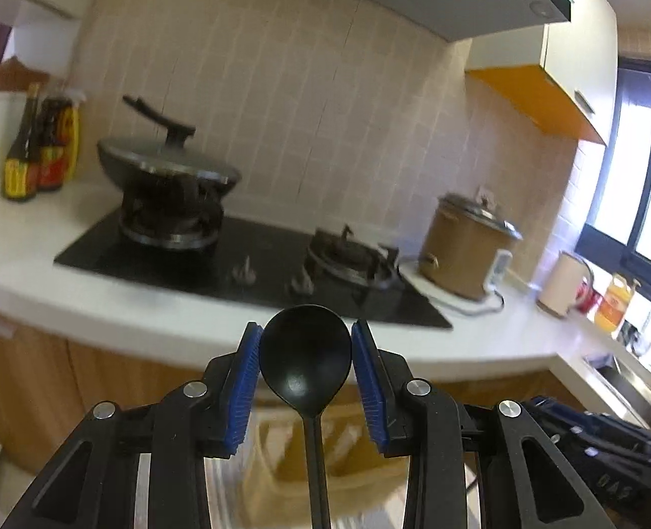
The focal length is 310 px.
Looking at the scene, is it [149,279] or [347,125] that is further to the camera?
[347,125]

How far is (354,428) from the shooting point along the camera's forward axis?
282mm

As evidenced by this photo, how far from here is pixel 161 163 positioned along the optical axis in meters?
0.403

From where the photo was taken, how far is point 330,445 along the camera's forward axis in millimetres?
286

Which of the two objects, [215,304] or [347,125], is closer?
[215,304]

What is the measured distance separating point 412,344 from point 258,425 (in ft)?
1.070

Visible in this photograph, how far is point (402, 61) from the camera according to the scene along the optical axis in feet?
2.589

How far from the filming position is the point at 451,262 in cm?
77.0

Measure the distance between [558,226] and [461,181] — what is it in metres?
0.484

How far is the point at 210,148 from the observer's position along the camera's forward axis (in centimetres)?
77.5

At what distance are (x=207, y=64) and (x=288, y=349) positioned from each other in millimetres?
853

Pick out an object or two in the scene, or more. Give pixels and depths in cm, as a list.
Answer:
- black ladle [306,364]: 11.4 cm

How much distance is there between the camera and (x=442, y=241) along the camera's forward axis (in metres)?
0.789

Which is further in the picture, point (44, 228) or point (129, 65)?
point (129, 65)

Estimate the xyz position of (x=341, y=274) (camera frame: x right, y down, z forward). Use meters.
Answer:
(0.032, 0.020, 0.638)

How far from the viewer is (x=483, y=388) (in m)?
0.595

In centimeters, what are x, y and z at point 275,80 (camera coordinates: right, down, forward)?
(-13.3, -50.8, 73.8)

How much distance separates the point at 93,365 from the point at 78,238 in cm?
22.3
